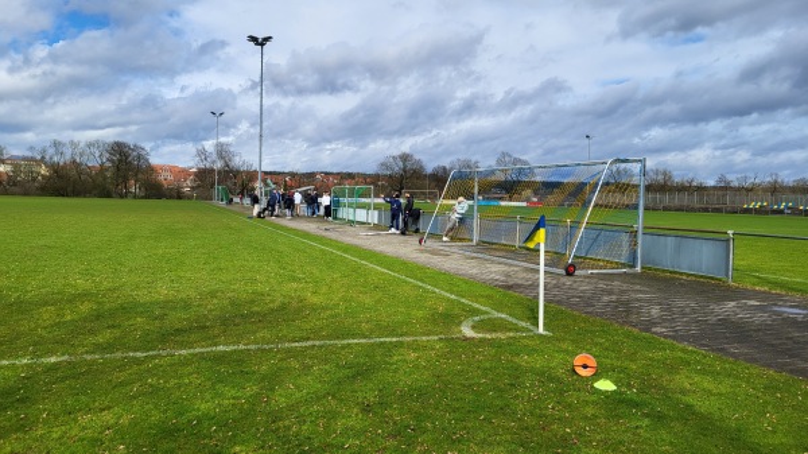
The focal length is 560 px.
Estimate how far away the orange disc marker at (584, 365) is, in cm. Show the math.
Opposite edges: (572, 365), (597, 365)
Actual size across the view: about 22.4 cm
Size in pixels = 597 - 572 = 25 px
Depth = focal length * actual size / size in pixels = 560 * 22.4 / 25 = 501.8 cm
